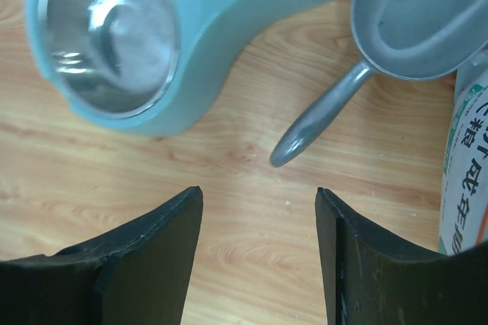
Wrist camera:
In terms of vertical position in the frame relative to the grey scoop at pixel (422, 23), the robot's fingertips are further down.
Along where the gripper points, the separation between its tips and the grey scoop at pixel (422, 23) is 0.121m.
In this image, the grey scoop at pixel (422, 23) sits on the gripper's right.
